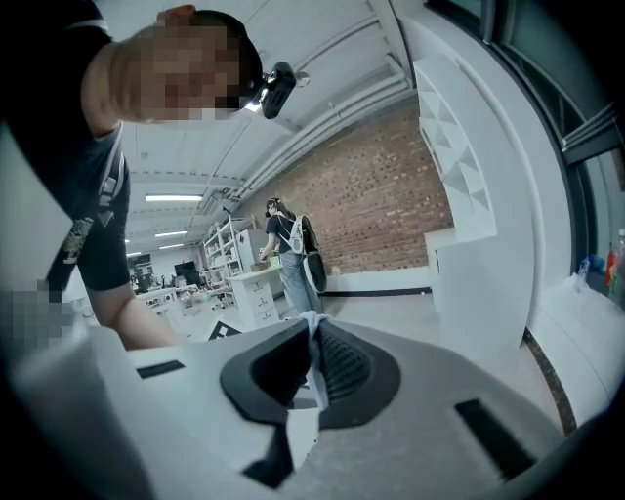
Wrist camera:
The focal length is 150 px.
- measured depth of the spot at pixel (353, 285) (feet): 7.1
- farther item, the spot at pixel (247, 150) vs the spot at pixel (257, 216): spot at pixel (257, 216)
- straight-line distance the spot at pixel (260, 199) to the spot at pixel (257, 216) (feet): 1.4
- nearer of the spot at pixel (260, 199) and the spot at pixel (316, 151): spot at pixel (316, 151)
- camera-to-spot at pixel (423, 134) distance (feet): 3.8
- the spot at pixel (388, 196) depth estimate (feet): 5.6
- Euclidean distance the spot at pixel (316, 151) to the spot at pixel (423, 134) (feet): 5.2
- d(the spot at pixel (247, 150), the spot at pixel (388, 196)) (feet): 8.3
